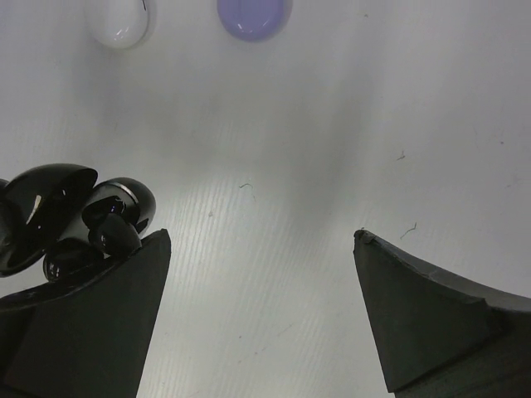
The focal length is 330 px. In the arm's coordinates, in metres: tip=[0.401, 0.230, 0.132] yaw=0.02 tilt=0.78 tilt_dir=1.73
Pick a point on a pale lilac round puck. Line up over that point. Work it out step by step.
Pale lilac round puck: at (251, 20)
Going straight down, the gripper lands at: (282, 204)
Gap right in the picture ≈ -0.021 m
Gap up in the picture ≈ 0.135 m
Picture right, in the arm's axes = (cos(yaw), sin(yaw)) = (cos(0.02), sin(0.02)) = (1.000, 0.020)
Picture up, in the arm's axes = (-sin(yaw), cos(yaw)) = (-0.020, 1.000)
Move = gap right × picture right + gap up × picture up = -0.021 × (1.000, 0.020) + 0.135 × (-0.020, 1.000) = (-0.024, 0.135) m
New position = tip + move = (0.401, 0.230) + (-0.024, 0.135) = (0.377, 0.365) m
Distance to move = √((-0.024)² + 0.135²) = 0.137 m
Lined up already (within 0.02 m)? 0.137 ≥ 0.02, so no
